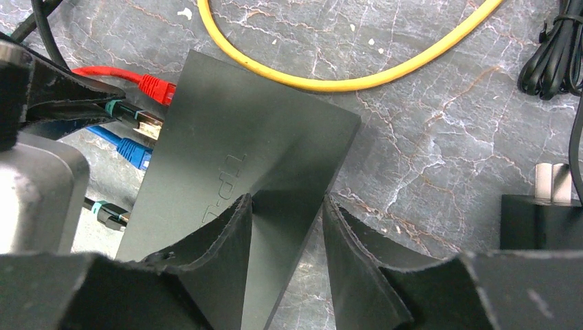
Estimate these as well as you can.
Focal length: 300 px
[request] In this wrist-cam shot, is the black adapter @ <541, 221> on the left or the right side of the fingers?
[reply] Right
